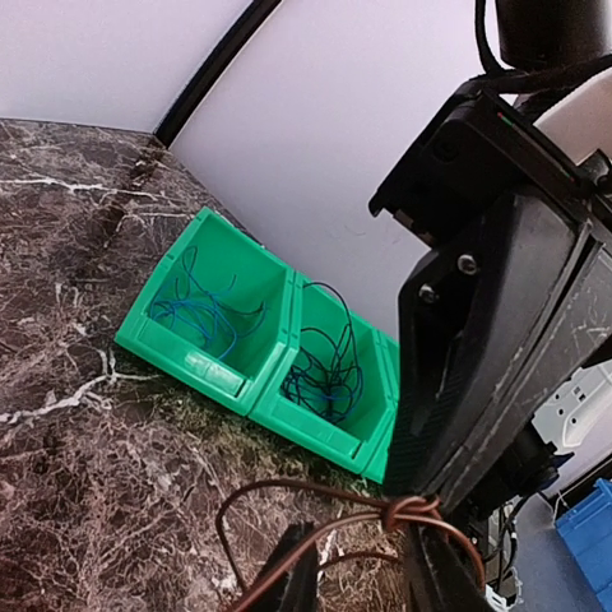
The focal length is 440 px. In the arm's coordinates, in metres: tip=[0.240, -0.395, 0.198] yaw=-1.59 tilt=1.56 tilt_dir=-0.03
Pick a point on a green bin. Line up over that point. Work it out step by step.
Green bin: pixel (250, 286)
Going straight down, the gripper lands at: (361, 539)
Error right in the picture ≈ -0.031 m
Error up in the picture ≈ 0.361 m
Picture right, in the arm's axes = (cos(yaw), sin(yaw)) = (cos(-1.59), sin(-1.59)) = (-0.019, -1.000)
Picture up, in the arm's axes = (-sin(yaw), cos(yaw)) = (1.000, -0.019)
Move = error right · picture right + error up · picture up = -0.031 · (-0.019, -1.000) + 0.361 · (1.000, -0.019) = (0.362, 0.024) m
Goal = tip + move = (0.240, -0.395) + (0.362, 0.024) = (0.602, -0.371) m
Distance to move = √(0.362² + 0.024²) = 0.363 m
Already lined up (within 0.02 m)? 0.363 ≥ 0.02, so no
